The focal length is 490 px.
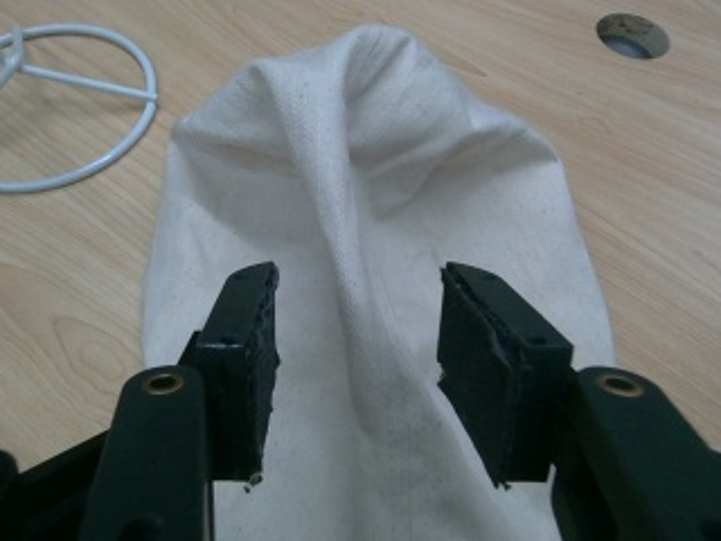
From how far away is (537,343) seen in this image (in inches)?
2.95

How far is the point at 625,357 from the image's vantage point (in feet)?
0.781

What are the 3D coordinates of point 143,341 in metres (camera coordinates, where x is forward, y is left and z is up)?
(0.207, 0.096, -0.031)

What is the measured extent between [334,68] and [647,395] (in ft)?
0.458

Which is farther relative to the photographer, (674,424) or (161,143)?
(161,143)

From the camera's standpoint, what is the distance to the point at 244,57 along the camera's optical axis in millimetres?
312

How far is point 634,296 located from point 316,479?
17.9 centimetres

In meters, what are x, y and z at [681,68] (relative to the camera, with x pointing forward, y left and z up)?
(0.346, -0.213, 0.135)

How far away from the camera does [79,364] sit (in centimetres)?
20.7

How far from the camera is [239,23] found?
0.328 metres

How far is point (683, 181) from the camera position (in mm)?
297

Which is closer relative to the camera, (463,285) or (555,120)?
(463,285)

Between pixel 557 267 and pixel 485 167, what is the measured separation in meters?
0.054

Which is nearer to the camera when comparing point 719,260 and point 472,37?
point 719,260

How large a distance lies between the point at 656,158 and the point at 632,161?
0.016 metres

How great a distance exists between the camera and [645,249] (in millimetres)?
270

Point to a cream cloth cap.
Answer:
[370, 226]

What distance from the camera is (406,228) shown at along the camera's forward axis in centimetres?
22.5
